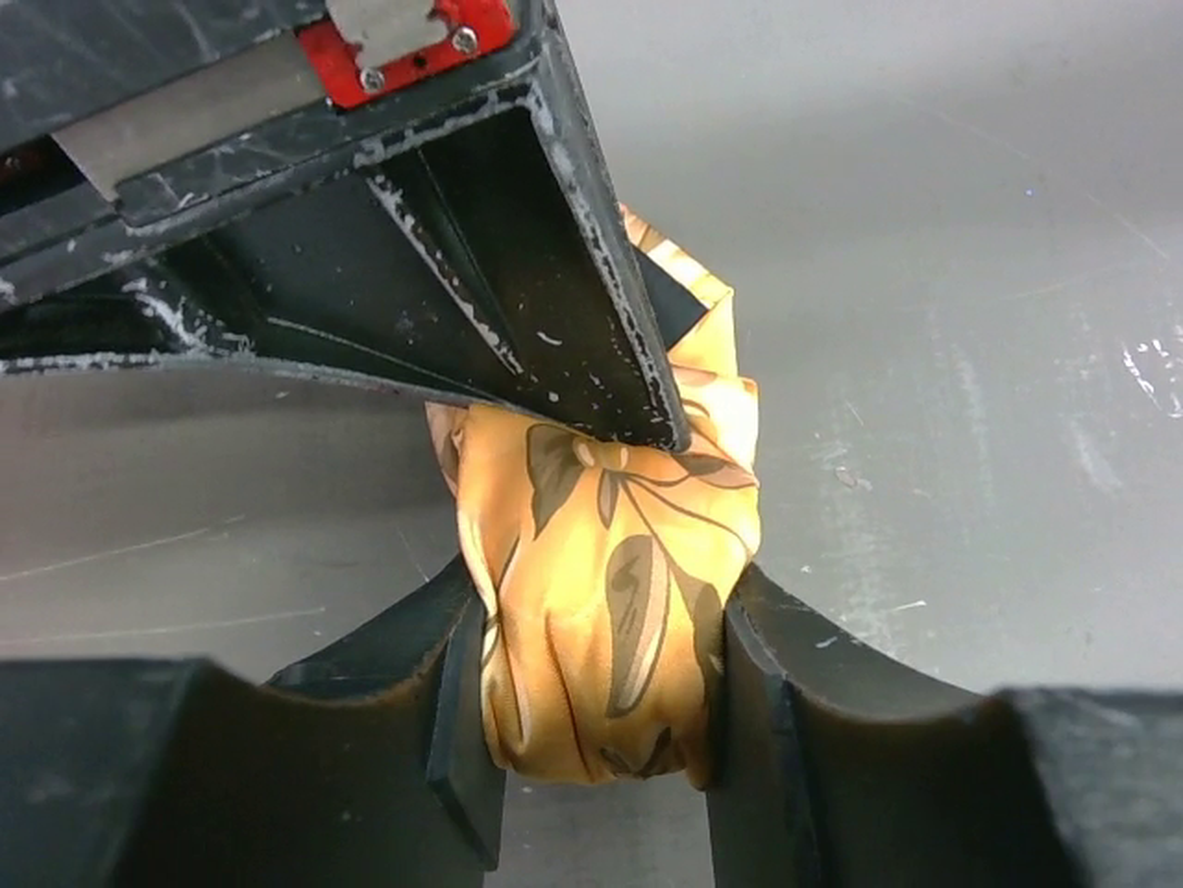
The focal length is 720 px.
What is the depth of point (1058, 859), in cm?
3.2
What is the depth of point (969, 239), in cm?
16.8
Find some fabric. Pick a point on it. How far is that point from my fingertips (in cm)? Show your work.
Where the fingertips would meet: at (605, 538), depth ≈ 14.9 cm
Fabric: at (605, 550), depth ≈ 10.5 cm
Ahead = object depth - fingertip depth = 10.5 - 14.9 = -4.4 cm
Right of the fingertips ≈ 0.0 cm
Down from the fingertips ≈ -0.4 cm
Distance = √(ahead² + right² + down²) = √((-4.4)² + 0.0² + (-0.4)²) = 4.4 cm
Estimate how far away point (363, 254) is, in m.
0.095
